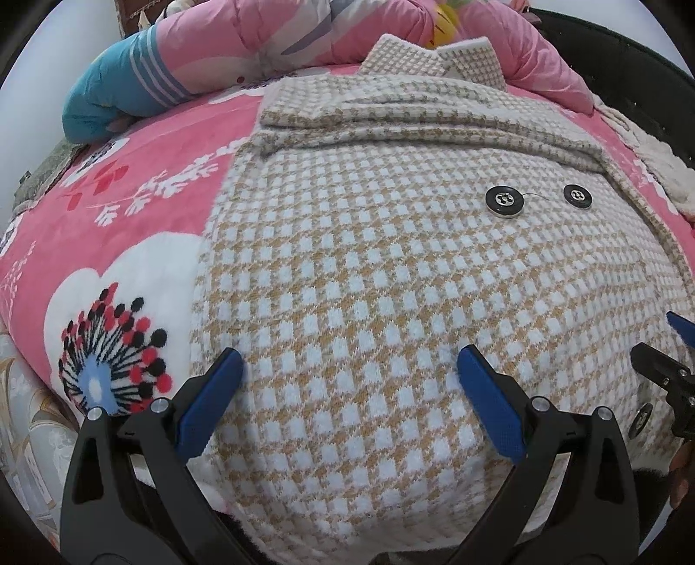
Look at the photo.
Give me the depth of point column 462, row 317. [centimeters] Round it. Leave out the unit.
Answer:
11
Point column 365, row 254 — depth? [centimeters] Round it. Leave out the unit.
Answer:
13
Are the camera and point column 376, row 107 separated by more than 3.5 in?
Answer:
yes
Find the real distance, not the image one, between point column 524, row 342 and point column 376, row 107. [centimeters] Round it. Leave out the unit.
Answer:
20
